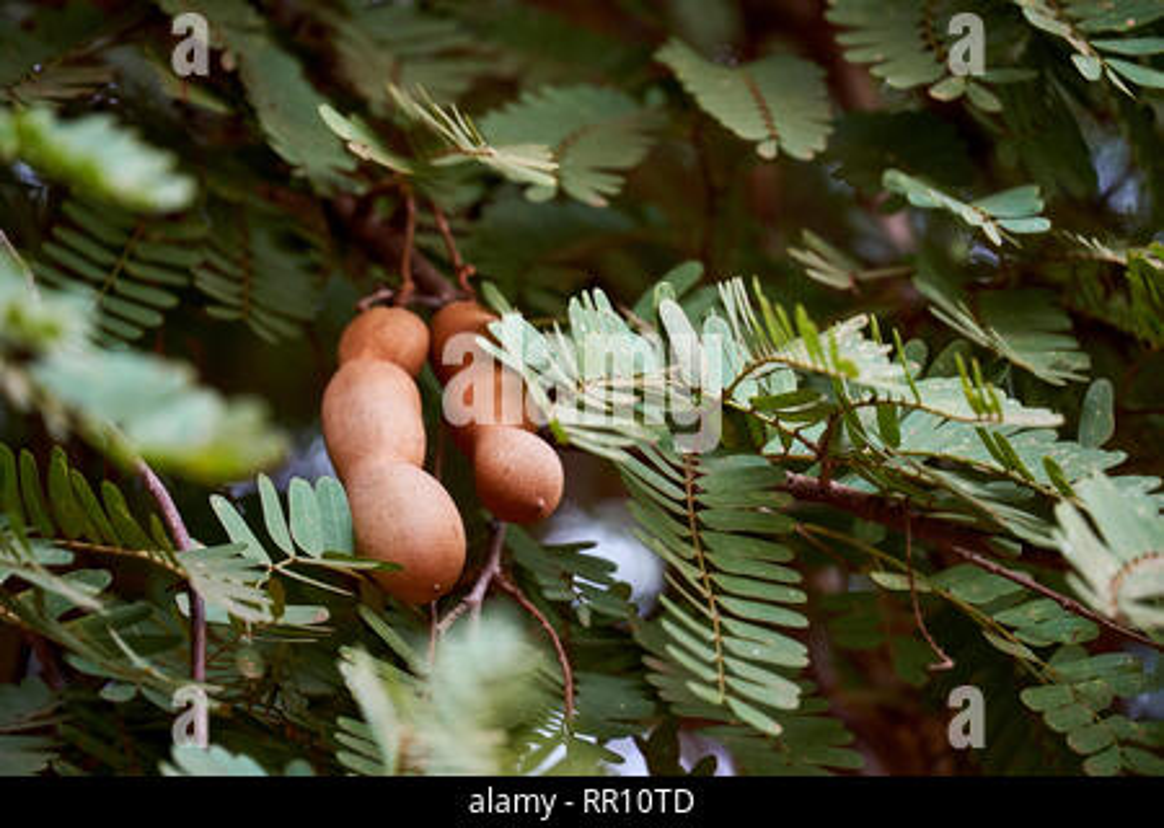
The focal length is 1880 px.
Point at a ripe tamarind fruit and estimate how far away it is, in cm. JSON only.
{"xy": [391, 456], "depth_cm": 49.2}
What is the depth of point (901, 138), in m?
0.64
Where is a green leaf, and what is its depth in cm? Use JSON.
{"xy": [759, 99], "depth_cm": 61.7}
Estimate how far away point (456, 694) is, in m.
0.40
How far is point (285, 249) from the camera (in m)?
0.65
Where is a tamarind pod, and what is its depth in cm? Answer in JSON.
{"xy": [492, 420], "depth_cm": 50.2}
